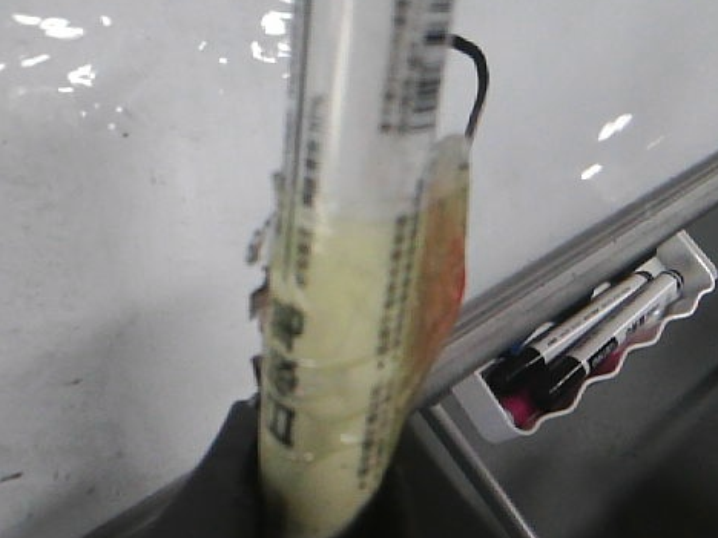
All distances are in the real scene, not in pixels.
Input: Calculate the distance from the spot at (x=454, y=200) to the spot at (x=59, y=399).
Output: about 8.8 centimeters
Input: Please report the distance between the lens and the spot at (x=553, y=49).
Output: about 22.6 centimeters
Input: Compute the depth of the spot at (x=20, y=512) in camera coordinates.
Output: about 15.0 centimeters
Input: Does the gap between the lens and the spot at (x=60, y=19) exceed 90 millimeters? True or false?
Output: true
